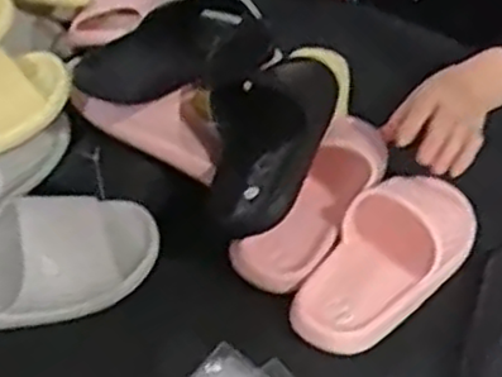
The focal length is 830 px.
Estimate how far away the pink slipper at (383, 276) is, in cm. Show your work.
Edges: (454, 186), (302, 339)
Actual size across the line of sight ≈ 19.8 cm
Apparent size = √((454 − 302)² + (339 − 186)²) = 216 px
Depth = focal length × actual size ÷ apparent size = 830 × 19.8 ÷ 216 = 76.1 cm
